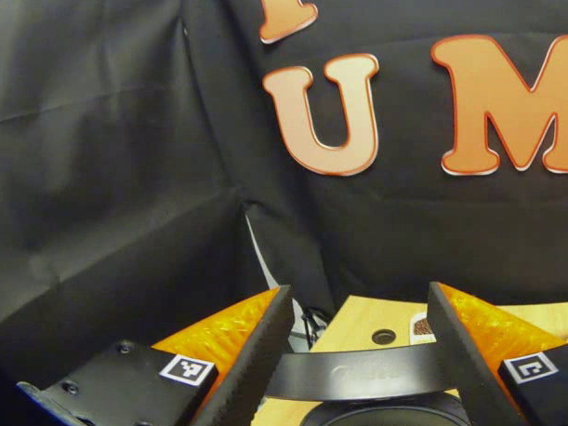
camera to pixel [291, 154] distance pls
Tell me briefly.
Roughly 85.1 cm.
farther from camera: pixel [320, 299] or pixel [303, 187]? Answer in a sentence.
I'd go with pixel [320, 299].
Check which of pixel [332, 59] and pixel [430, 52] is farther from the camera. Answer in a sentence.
The more distant is pixel [332, 59].
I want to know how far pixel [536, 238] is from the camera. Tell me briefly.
Roughly 44.7 cm.
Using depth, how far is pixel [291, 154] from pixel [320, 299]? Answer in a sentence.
My estimate is 69.0 cm.
